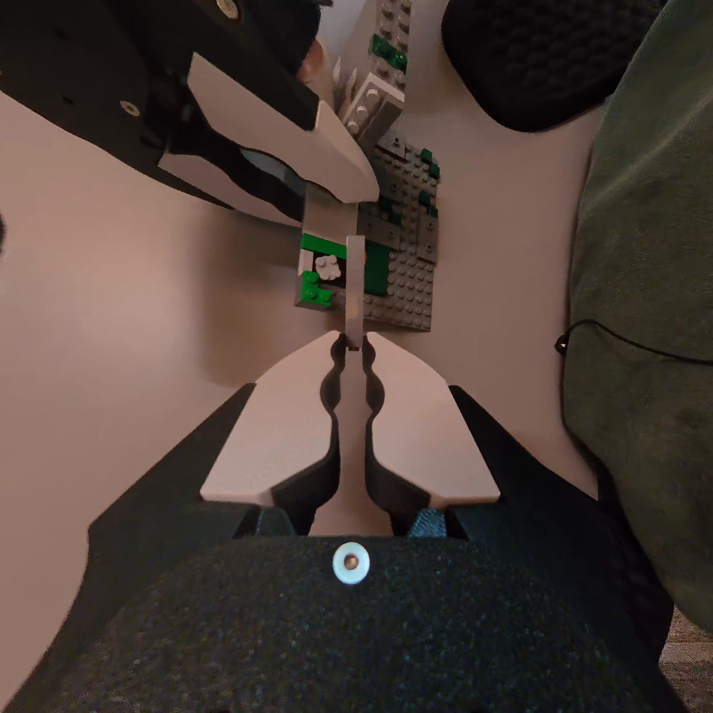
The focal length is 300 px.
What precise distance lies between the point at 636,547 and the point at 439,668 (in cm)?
25.3

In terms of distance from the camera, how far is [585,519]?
0.194 meters

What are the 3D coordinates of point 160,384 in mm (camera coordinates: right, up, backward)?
(-122, -18, -187)

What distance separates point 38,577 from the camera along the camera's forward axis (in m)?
0.169

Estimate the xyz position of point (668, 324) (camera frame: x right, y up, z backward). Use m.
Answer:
(0.175, 0.018, -0.168)

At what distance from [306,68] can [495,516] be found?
164mm

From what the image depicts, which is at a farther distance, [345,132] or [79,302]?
[79,302]

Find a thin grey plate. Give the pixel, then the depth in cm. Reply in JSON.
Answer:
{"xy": [355, 285], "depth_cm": 13.7}

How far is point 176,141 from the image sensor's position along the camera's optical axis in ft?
0.438

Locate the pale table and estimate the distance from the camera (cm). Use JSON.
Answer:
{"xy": [154, 308], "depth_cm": 19.1}

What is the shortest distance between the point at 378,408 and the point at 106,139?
0.526ft

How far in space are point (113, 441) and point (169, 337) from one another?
70 mm

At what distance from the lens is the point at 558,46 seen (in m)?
0.224

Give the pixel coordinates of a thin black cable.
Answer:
[631, 342]

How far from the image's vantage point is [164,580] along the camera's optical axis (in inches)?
1.84

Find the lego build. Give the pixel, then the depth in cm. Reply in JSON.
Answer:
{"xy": [409, 277], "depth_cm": 20.1}

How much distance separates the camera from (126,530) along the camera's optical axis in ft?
0.184

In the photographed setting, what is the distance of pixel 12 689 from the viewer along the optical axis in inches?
6.39

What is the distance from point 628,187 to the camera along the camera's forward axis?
18.8cm

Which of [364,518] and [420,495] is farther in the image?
[364,518]

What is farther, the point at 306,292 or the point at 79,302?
the point at 79,302

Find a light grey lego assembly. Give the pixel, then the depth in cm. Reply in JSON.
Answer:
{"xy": [386, 77], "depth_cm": 12.8}
